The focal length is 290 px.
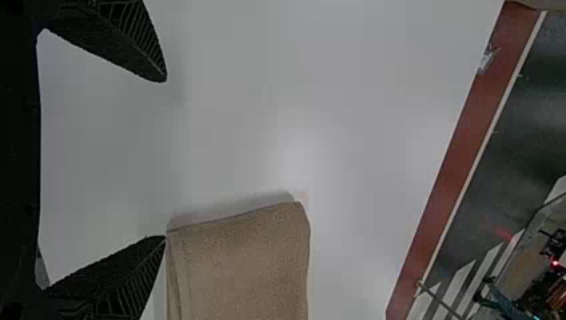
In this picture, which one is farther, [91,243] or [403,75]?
[403,75]

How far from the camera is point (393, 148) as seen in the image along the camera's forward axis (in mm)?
440

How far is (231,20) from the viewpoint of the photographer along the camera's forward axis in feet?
0.775

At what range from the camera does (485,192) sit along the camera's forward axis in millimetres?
3271

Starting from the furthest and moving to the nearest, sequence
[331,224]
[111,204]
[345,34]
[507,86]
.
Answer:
[507,86] > [331,224] > [345,34] > [111,204]

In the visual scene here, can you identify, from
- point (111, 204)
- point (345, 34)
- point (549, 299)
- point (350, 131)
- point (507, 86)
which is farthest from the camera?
point (549, 299)

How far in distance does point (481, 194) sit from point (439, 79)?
347.6 cm

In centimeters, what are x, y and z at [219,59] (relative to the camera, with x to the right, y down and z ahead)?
(-5.4, -8.4, 24.4)

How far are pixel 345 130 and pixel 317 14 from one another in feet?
0.468

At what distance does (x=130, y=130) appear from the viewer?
22.9 cm

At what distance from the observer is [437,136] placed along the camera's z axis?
1.632 feet

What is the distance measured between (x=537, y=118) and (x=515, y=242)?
10.179 ft

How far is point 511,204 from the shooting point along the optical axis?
160.04 inches

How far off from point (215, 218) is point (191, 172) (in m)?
0.065

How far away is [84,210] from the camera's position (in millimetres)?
236

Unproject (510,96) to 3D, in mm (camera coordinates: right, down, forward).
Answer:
(2070, -566, 2604)

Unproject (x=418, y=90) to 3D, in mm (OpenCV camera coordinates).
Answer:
(193, -98, 411)

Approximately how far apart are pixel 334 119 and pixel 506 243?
19.646 feet

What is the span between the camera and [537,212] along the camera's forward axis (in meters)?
5.109

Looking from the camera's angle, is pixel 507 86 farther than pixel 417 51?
Yes

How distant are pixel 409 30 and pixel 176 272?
38.0 centimetres

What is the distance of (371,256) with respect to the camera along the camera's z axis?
0.553 meters

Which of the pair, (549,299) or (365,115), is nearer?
(365,115)
